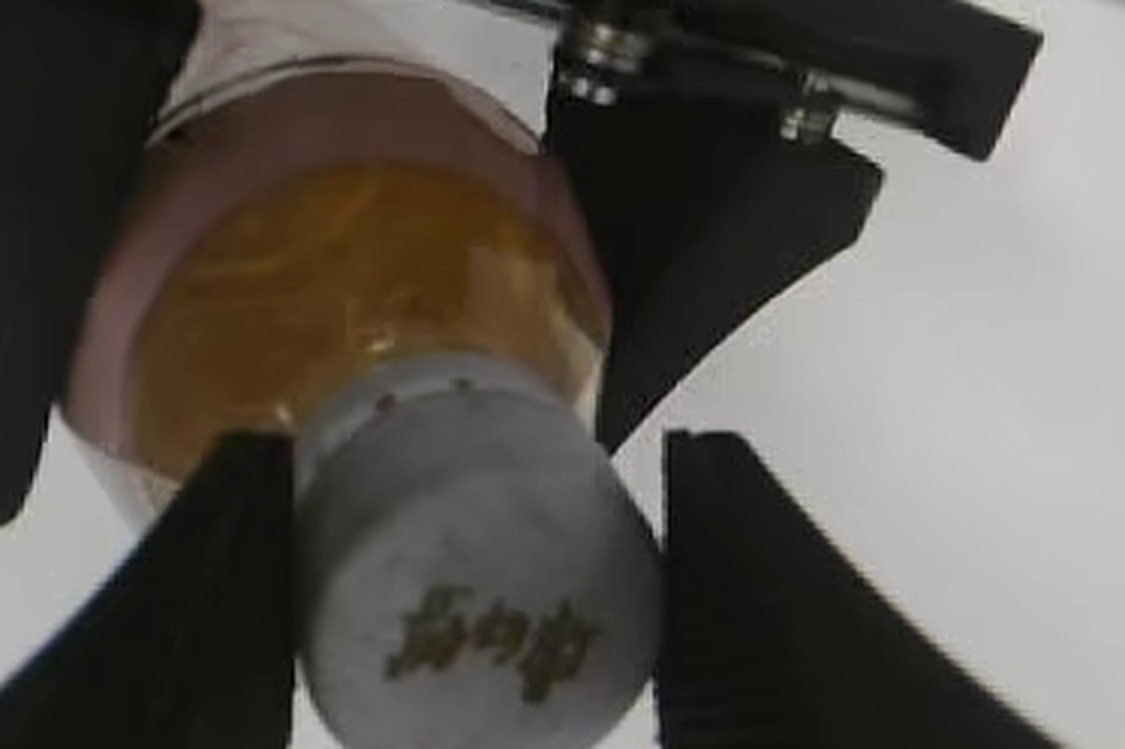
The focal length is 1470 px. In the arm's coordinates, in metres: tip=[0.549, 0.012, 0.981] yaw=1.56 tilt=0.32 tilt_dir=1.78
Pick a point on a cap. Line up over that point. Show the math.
Cap: at (479, 606)
Going straight down, the gripper lands at: (483, 552)
Error right in the image ≈ -0.005 m
Error up in the image ≈ 0.004 m
Image right, in the arm's axes = (cos(yaw), sin(yaw)) = (cos(1.56), sin(1.56)) = (0.011, 1.000)
Image up, in the arm's axes = (-sin(yaw), cos(yaw)) = (-1.000, 0.011)
Move = error right * image right + error up * image up = -0.005 * (0.011, 1.000) + 0.004 * (-1.000, 0.011) = (-0.004, -0.005) m
Goal = tip + move = (0.549, 0.012) + (-0.004, -0.005) = (0.545, 0.007) m
Length of the move = sqrt((-0.004)^2 + (-0.005)^2) = 0.006 m
Lined up before moving (within 0.02 m)? 0.006 < 0.02, so yes
